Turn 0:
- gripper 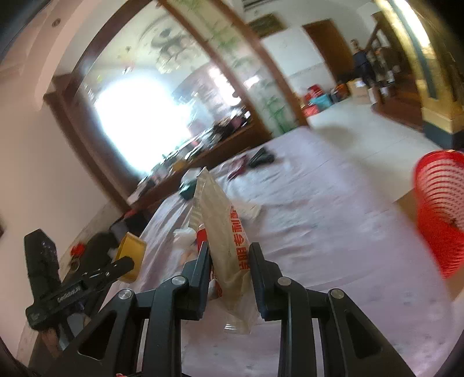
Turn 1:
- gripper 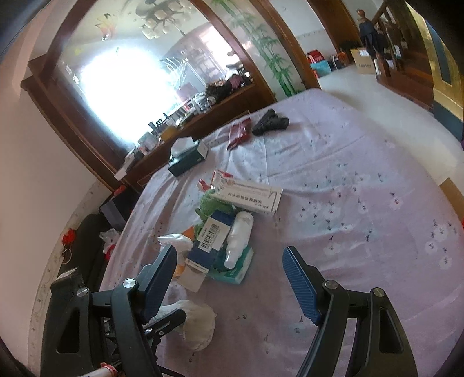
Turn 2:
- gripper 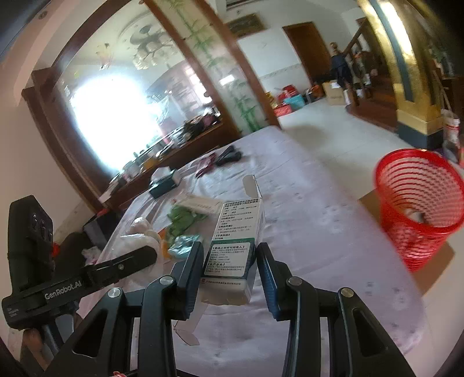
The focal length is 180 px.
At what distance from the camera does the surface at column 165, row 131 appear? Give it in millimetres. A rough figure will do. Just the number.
2201

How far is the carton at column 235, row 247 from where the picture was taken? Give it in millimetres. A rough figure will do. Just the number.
117

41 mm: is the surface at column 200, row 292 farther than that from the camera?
Yes

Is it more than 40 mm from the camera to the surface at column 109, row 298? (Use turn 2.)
Yes

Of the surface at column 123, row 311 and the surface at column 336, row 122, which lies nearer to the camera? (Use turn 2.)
surface at column 123, row 311

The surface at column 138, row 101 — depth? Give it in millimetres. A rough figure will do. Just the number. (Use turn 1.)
1572

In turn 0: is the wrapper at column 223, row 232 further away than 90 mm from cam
Yes

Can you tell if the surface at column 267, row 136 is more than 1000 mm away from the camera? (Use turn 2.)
No

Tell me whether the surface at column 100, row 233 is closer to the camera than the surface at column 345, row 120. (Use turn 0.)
Yes

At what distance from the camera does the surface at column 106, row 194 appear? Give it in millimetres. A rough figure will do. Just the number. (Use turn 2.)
1188

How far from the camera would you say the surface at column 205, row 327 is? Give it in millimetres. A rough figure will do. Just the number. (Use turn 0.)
237

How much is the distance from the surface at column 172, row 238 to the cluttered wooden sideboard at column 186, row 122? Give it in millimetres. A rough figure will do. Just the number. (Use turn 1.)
840

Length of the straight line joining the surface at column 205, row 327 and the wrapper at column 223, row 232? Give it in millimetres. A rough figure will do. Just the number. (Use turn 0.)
223

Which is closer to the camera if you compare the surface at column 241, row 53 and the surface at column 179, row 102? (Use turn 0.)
surface at column 241, row 53

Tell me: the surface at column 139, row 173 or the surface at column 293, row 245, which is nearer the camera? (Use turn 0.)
surface at column 293, row 245

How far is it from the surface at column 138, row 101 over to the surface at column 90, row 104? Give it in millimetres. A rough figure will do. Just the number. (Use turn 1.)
591

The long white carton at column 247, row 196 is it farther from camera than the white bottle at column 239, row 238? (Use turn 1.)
Yes

